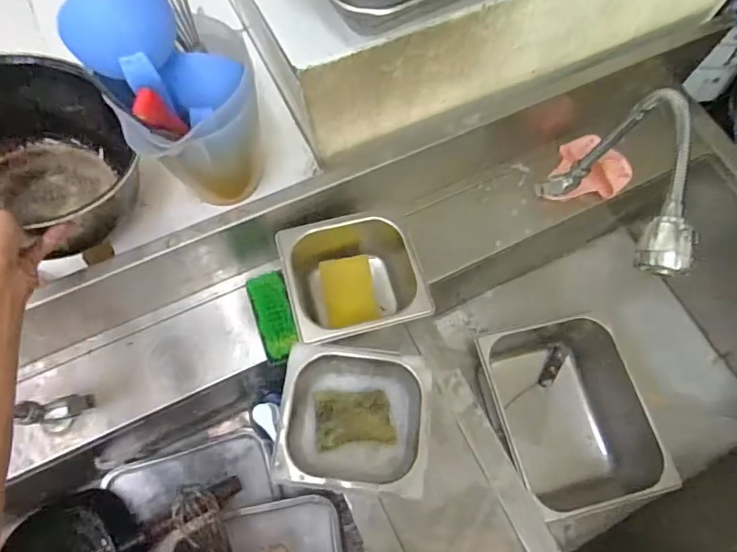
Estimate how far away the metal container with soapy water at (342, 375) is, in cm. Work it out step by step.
Edges: (279, 422), (431, 422)
True span ≈ 18.9 cm
Span in pixels = 431 - 279 = 152 px
Focal length ≈ 480 px
Depth = focal length × true span / span in pixels = 480 × 18.9 / 152 = 59.7 cm
